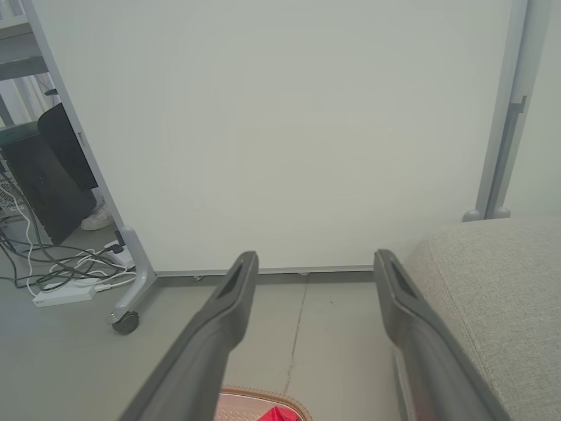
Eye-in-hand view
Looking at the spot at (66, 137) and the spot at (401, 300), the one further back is the spot at (66, 137).
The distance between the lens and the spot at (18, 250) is 51 inches.
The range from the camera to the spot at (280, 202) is 30 inches.
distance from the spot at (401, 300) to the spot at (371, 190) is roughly 26 inches
